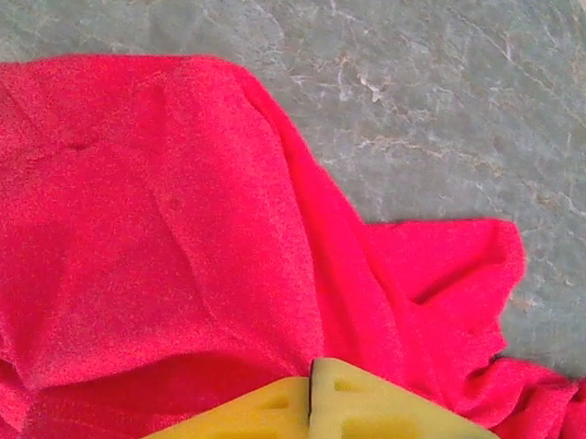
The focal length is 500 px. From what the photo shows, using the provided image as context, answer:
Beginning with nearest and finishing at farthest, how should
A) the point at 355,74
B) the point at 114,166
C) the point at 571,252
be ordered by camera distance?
the point at 114,166 < the point at 355,74 < the point at 571,252

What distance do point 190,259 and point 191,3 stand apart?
138mm

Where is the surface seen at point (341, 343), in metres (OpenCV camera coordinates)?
(0.027, 0.070, 0.282)

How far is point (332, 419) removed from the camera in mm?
72

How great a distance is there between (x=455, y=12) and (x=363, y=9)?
82mm

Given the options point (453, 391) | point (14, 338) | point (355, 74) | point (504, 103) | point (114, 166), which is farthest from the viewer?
point (504, 103)

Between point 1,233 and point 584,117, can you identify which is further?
point 584,117

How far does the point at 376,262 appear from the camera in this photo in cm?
30.9

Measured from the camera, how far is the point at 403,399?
77 millimetres

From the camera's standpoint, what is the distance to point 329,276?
27.7 centimetres

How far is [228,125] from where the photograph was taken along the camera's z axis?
8.98 inches

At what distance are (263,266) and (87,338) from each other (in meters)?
0.075

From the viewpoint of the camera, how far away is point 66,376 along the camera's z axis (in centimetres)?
19.5

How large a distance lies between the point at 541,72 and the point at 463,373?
248 mm

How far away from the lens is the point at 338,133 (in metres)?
0.305

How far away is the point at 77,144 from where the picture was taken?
222 mm

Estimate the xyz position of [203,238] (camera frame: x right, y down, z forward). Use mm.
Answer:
(-38, 8, 212)

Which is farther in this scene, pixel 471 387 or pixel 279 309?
pixel 471 387

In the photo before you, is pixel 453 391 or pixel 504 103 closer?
pixel 453 391

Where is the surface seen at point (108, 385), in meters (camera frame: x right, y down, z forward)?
(-0.073, 0.066, 0.200)

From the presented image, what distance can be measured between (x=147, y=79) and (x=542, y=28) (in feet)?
1.079

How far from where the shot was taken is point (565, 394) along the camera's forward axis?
1.259ft

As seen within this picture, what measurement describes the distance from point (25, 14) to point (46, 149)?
64mm
